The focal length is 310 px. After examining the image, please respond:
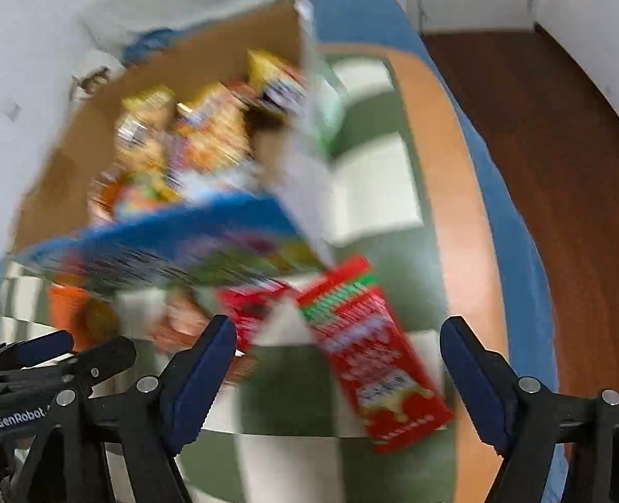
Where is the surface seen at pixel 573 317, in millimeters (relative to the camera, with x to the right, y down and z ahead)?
(931, 253, 809)

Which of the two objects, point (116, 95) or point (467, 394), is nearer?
point (467, 394)

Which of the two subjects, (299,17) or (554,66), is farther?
(554,66)

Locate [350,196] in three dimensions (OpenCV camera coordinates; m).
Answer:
(0.031, -0.042, 0.236)

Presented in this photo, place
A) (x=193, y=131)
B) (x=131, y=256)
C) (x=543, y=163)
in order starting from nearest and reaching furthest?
(x=131, y=256) → (x=193, y=131) → (x=543, y=163)

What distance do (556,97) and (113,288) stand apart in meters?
1.89

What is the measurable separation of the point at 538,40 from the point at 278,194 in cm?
226.4

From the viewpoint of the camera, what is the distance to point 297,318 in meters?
0.24

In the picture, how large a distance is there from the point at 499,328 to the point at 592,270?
3.732 ft

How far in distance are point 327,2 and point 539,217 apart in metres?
1.21

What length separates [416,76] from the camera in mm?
262

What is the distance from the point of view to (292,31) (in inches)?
10.61

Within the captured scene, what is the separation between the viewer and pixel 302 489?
0.21 m

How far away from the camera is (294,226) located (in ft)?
0.57

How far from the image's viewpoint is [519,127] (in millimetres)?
1105

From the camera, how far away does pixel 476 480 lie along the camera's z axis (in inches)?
6.66

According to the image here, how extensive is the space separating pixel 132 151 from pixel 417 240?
1.077 ft

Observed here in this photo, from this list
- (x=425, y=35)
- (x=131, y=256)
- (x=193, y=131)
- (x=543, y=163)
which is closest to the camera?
(x=131, y=256)

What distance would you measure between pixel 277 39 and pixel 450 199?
0.799 ft

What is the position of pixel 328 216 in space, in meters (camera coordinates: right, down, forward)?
(0.014, -0.026, 0.236)

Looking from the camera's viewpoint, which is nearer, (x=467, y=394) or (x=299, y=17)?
(x=467, y=394)

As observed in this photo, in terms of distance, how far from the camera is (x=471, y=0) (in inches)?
47.31

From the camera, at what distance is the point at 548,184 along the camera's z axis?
3.249 ft
